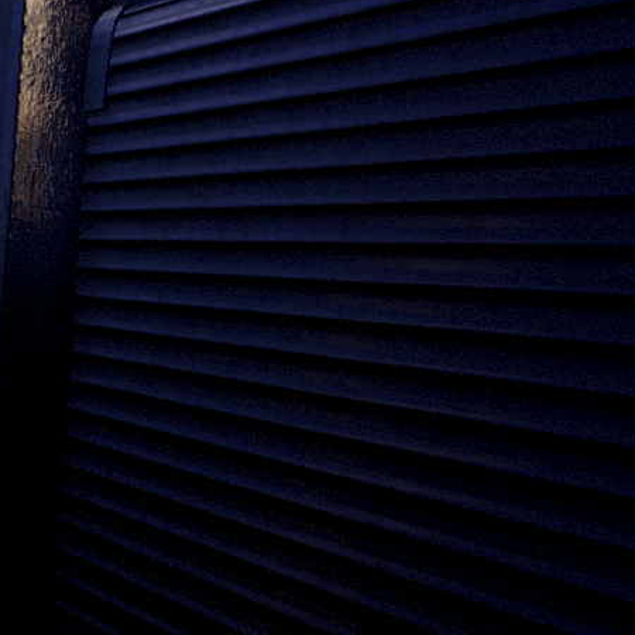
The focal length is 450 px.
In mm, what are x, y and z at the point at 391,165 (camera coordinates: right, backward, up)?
(249, -1514, 516)

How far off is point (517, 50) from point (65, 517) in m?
2.67

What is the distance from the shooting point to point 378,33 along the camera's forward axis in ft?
5.00

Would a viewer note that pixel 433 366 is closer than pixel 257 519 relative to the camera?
Yes

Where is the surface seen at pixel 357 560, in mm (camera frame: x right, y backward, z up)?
(134, -1583, -824)

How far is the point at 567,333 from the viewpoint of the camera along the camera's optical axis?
1314 millimetres

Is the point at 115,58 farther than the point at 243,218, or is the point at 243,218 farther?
the point at 115,58

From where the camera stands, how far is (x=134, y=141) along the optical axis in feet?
6.54

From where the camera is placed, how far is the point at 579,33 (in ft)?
4.22

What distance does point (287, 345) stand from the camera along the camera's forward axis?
1.68 metres

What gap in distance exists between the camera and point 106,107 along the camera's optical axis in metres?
2.05

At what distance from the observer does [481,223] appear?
1.40 m

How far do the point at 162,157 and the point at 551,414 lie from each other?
5.80 feet

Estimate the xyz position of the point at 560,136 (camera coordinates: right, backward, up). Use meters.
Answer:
(0.71, -1.31, 0.53)

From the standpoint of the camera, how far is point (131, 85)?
1999 mm

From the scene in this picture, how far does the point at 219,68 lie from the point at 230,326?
1.06 metres

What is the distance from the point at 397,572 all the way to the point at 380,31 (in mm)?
1820

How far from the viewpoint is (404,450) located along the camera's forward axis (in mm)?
1511

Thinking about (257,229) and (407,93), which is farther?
(257,229)

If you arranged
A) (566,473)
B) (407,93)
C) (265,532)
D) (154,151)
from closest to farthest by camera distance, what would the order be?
(566,473), (407,93), (265,532), (154,151)

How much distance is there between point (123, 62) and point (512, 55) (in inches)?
66.3

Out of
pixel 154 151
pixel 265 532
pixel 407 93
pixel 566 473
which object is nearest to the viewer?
pixel 566 473

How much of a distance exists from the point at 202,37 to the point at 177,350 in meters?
1.33
